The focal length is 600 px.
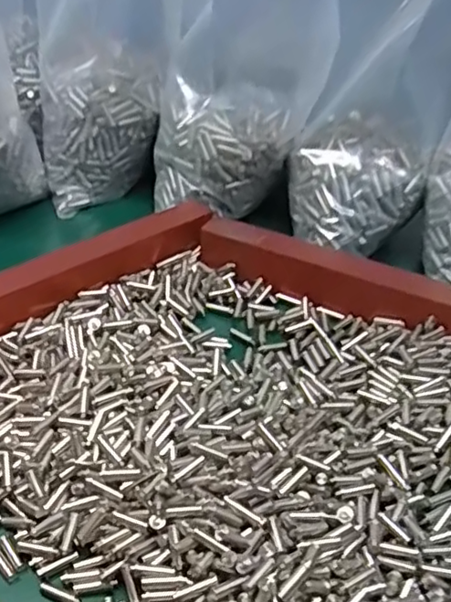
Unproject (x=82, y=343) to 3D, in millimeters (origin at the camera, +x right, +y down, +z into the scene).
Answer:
(-94, 28, 390)

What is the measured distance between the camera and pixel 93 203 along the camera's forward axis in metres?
0.58

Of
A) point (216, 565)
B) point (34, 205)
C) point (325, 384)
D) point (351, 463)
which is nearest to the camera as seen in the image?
point (216, 565)

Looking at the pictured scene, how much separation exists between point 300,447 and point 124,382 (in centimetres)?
11.0

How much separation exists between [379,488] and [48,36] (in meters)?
0.46

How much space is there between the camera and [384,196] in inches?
18.87

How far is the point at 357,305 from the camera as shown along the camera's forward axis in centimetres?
45.1

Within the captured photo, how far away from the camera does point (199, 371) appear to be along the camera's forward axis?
386mm

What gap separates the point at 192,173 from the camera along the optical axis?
52.2 centimetres

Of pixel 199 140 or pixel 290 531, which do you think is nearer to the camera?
pixel 290 531

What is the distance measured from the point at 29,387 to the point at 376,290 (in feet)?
0.82

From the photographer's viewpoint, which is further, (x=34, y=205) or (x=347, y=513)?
(x=34, y=205)

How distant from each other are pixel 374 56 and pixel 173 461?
0.32 metres

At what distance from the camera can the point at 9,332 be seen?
1.332ft

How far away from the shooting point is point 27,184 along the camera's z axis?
21.68 inches

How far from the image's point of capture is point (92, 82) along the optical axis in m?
0.54

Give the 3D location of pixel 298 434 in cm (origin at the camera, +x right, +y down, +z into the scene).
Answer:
(4.1, 7.6, 33.7)

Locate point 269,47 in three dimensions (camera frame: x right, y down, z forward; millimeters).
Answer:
(33, -191, 514)

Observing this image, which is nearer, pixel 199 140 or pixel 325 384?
pixel 325 384

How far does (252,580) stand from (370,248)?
31.2 cm

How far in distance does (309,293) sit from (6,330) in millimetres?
221

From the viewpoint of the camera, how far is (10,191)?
532mm

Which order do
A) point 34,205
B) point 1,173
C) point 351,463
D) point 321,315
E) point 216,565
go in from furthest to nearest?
1. point 34,205
2. point 1,173
3. point 321,315
4. point 351,463
5. point 216,565
